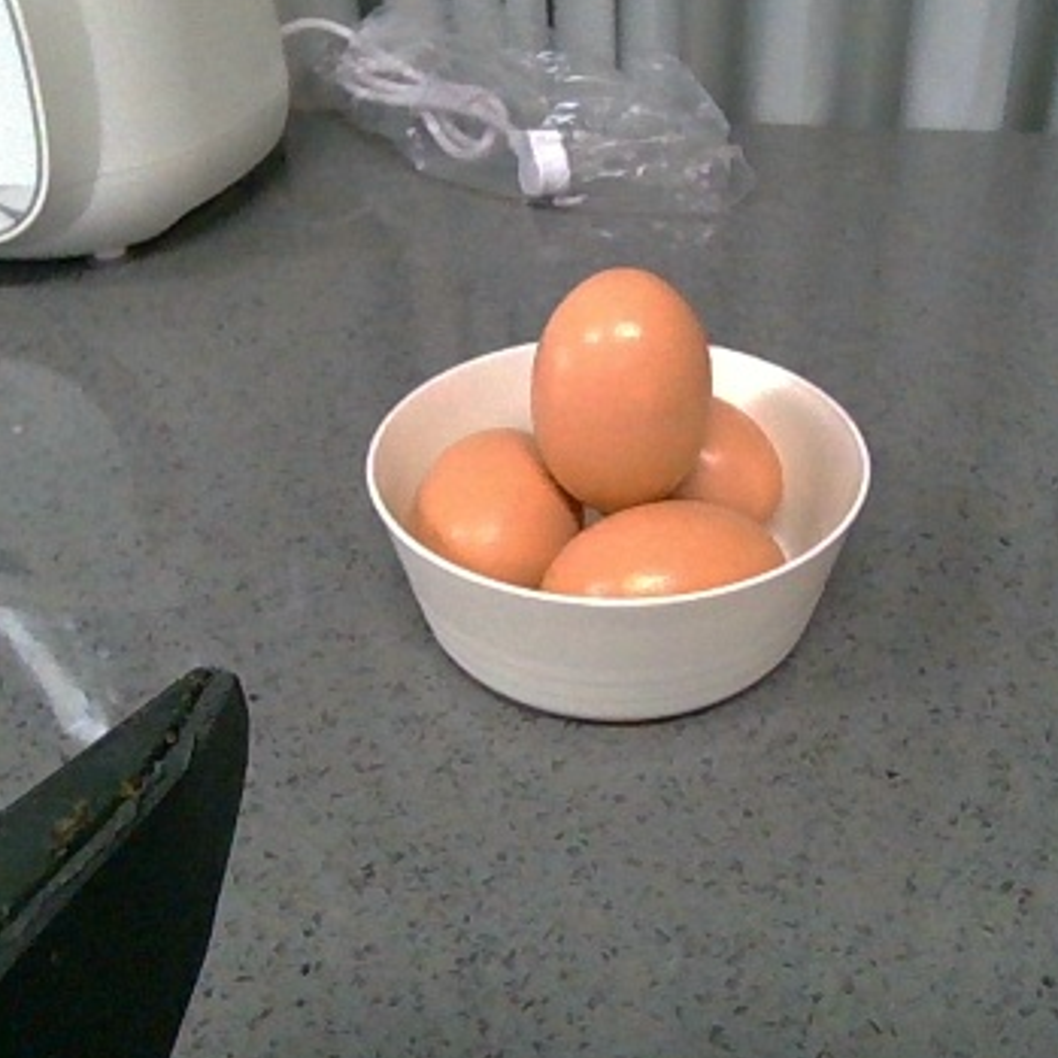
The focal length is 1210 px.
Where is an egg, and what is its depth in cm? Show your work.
Location: (619, 392)
Edges: (621, 268), (621, 507)
Size in the image = 507 - 268 = 239 px
Physical size ≈ 5.4 cm
Distance from the camera = focal length · physical size / size in the image = 1210 · 5.4 / 239 = 27.3 cm
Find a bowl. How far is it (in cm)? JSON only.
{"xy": [559, 653], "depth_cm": 25.0}
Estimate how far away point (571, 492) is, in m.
0.28
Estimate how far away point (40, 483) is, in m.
0.36
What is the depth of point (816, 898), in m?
0.23
